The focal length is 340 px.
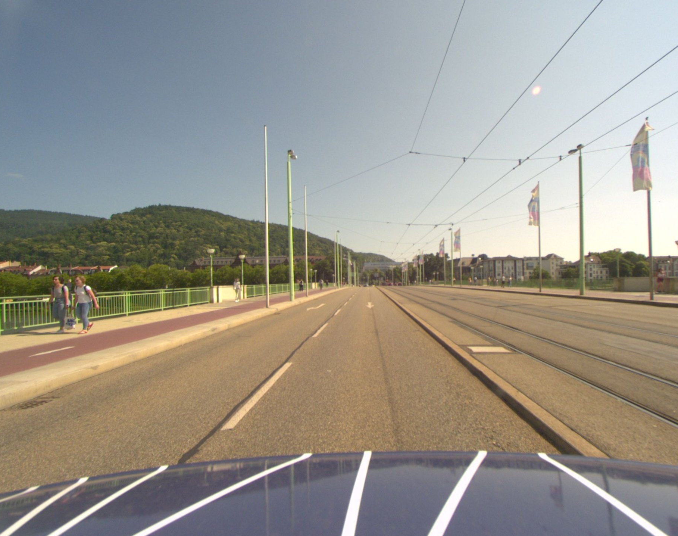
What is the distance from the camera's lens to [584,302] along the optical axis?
19.3m

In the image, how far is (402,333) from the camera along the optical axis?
1015 cm

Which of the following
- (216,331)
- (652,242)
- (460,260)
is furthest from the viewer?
(460,260)

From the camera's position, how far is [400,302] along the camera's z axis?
830 inches

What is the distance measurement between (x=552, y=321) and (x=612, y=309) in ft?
22.2

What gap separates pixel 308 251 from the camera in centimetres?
3085

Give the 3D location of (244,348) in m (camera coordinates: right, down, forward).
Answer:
(-2.44, 2.11, 9.07)

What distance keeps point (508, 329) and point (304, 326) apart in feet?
23.4

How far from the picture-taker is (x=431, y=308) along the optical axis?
16.9 meters

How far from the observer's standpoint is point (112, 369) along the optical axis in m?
6.79

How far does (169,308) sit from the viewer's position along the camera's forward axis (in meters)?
18.0

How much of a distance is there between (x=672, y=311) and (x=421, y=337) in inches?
530

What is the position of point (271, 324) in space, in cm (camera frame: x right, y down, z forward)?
(-267, 231, 1399)

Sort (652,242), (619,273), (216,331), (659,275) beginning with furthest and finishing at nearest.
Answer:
(619,273)
(659,275)
(652,242)
(216,331)

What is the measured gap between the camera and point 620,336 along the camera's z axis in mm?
7859

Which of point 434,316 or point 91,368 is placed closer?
point 91,368

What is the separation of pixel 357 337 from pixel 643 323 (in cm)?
963

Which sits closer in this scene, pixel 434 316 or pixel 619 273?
pixel 434 316

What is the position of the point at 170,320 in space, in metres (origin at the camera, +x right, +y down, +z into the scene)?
(-6.76, 2.17, 14.38)

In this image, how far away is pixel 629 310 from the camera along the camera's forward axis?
14556 millimetres

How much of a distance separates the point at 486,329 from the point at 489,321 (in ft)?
6.25

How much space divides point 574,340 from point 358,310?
38.1 ft

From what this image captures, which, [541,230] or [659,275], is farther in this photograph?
[541,230]
